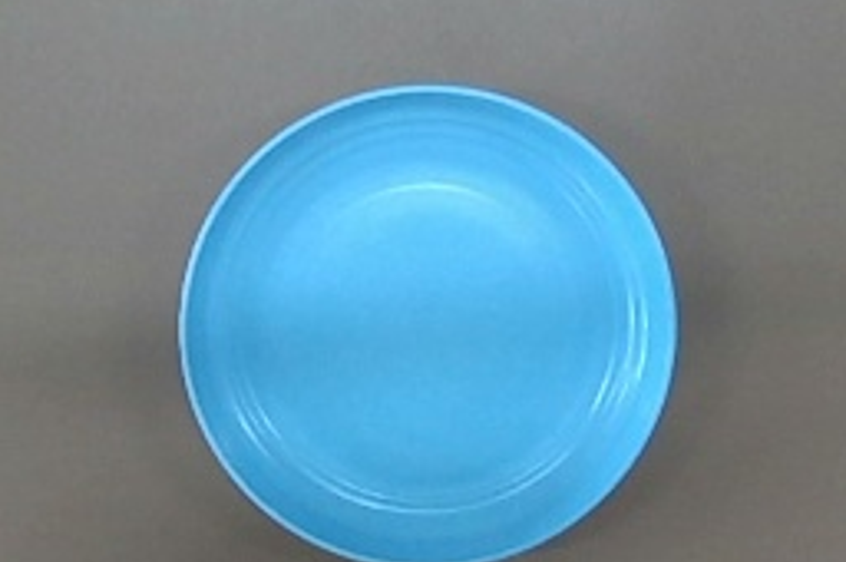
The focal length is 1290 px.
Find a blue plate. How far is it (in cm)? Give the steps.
Position in the image: (427, 328)
Endpoints: (180, 328), (675, 328)
Size in the image = 675 - 180 = 495 px
True size: about 19.6 cm
Depth = focal length * true size / size in the image = 1290 * 19.6 / 495 = 51.1 cm
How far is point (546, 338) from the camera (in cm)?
52.6
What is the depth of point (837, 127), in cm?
51.3
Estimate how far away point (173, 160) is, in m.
0.513
